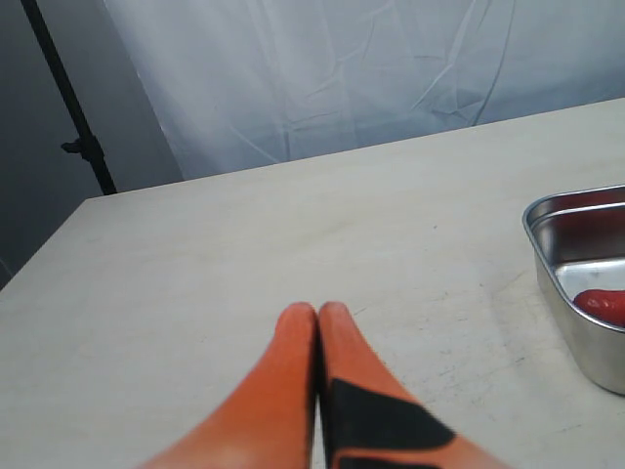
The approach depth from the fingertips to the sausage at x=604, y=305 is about 7.3 in.
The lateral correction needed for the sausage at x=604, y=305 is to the right.
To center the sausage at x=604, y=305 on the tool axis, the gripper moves 7.7 in to the right and 4.0 in down.
